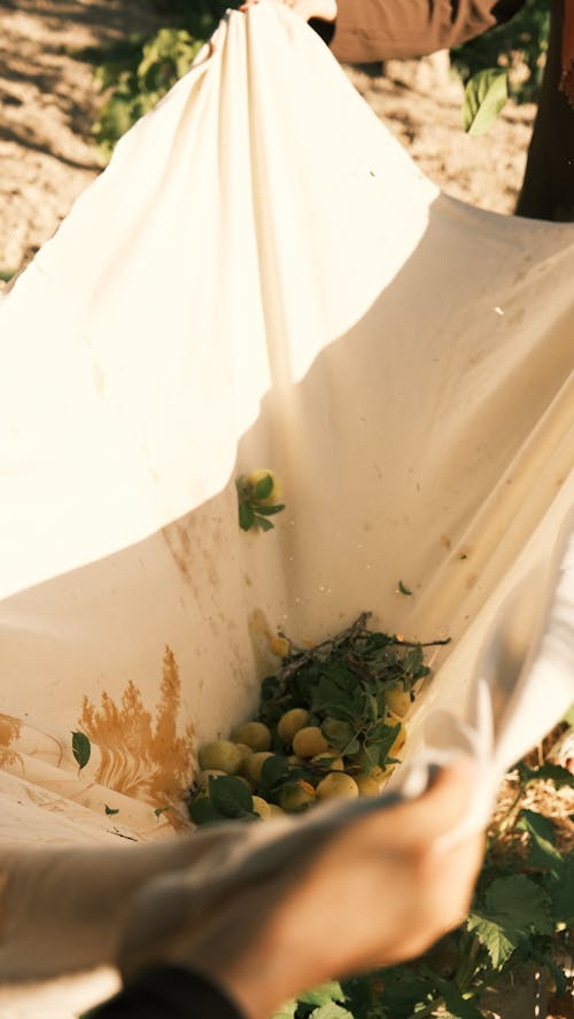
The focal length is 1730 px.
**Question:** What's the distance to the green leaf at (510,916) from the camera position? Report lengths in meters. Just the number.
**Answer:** 1.58

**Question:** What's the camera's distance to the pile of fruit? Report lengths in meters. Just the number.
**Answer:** 1.82

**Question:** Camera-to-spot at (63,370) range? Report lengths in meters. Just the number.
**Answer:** 1.71

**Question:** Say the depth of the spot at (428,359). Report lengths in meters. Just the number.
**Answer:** 1.89

